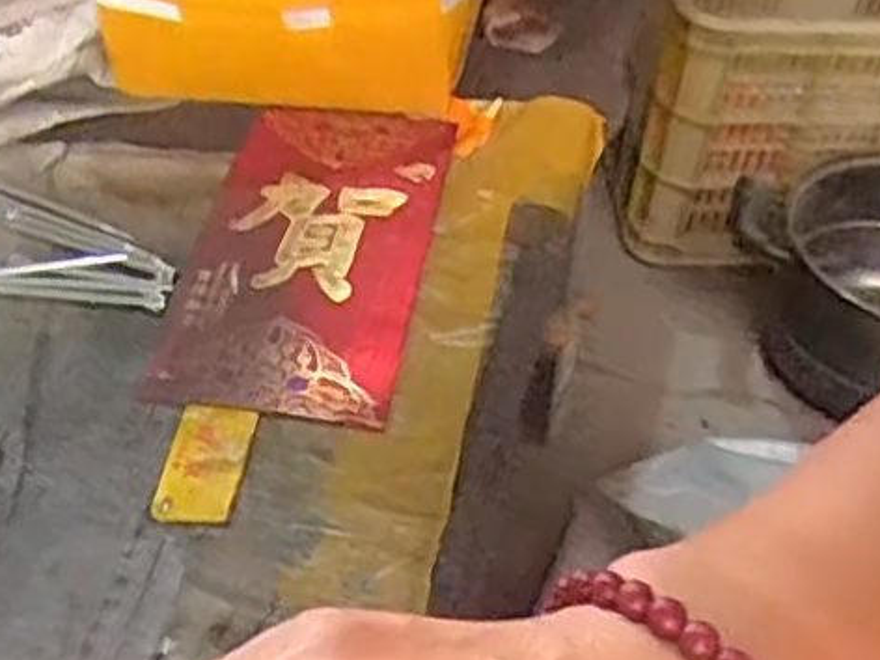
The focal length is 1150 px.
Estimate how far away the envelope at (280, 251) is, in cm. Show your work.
Edges: (337, 111), (262, 412)
Actual size ≈ 11.7 cm
Size in the image = √((337 - 262)² + (412 - 111)²) = 310 px
Depth = focal length × actual size / size in the image = 1150 × 11.7 / 310 = 43.4 cm
